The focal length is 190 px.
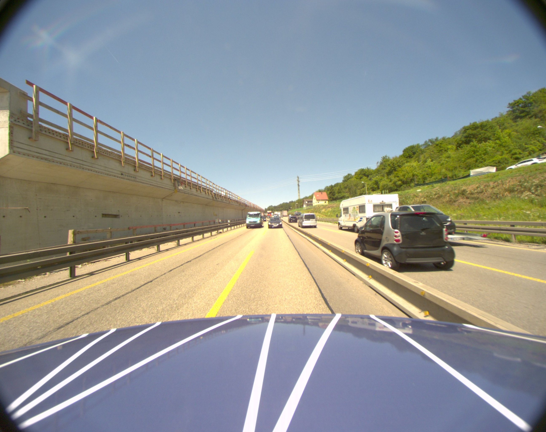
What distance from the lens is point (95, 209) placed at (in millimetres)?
10381

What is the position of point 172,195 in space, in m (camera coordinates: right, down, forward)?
(-8.76, -1.98, 16.53)

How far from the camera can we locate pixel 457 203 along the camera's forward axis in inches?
1081

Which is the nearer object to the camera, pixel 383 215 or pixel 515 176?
pixel 383 215

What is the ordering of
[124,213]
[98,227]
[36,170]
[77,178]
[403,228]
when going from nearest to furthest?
1. [403,228]
2. [36,170]
3. [77,178]
4. [98,227]
5. [124,213]

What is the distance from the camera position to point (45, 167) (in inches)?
285

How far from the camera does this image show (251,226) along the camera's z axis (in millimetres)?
25031

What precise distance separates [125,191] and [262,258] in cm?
1031

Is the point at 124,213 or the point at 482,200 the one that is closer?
the point at 124,213

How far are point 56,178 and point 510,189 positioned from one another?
131 ft

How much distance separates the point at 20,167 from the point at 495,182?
4348 centimetres

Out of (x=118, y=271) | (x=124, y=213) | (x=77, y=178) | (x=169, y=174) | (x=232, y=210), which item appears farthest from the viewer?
(x=232, y=210)

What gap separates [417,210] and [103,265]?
13746 millimetres

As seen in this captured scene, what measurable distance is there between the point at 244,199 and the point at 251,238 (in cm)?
3850

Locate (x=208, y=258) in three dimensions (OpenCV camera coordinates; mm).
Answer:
(-2764, 1678, 8096)

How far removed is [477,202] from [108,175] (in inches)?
1532

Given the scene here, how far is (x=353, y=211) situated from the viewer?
1529 centimetres

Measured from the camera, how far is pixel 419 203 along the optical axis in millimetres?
33688

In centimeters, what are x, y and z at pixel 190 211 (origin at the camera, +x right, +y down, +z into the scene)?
(-951, -73, 2172)

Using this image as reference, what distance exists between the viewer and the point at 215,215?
26880mm

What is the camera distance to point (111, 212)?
1136 cm

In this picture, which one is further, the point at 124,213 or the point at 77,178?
the point at 124,213

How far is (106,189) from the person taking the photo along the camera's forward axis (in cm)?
1066
